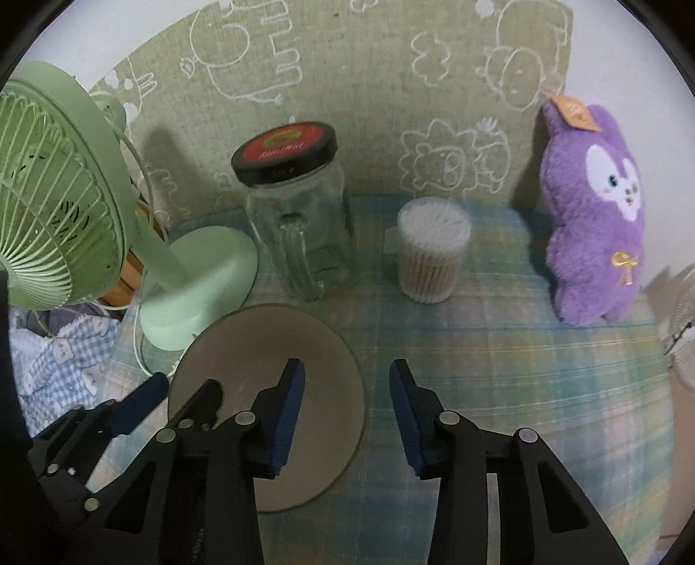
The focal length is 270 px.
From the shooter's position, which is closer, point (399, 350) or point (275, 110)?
point (399, 350)

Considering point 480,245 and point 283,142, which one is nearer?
point 283,142

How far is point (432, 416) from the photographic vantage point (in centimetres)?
7.7

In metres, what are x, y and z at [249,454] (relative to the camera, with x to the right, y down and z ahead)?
(-0.028, 0.048, 0.062)

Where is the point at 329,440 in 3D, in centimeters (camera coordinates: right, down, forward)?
(-0.9, 7.9, 11.9)

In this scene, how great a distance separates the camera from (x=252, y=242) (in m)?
0.301

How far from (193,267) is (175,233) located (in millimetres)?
143

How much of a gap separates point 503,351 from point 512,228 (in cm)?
15.3

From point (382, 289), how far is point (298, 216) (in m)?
0.114

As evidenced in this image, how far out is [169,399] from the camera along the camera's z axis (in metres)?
0.133

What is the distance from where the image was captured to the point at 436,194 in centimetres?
29.3

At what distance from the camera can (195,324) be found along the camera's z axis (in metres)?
0.230

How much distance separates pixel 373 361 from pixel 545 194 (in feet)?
0.718

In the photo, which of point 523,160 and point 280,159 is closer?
point 280,159

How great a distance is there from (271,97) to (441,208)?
19.6 cm

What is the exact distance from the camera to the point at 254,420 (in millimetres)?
71

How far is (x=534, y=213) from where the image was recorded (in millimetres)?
272

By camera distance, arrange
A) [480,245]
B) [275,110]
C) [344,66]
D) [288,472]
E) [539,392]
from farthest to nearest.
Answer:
[480,245], [275,110], [344,66], [539,392], [288,472]

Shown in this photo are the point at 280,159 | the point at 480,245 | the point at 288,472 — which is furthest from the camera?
the point at 480,245

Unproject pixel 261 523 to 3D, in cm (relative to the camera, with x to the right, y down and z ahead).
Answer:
(-6.5, 17.8, 13.3)

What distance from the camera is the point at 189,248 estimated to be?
29.0cm

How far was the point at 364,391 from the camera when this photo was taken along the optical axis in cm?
12.6

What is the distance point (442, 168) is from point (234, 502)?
31.0 cm
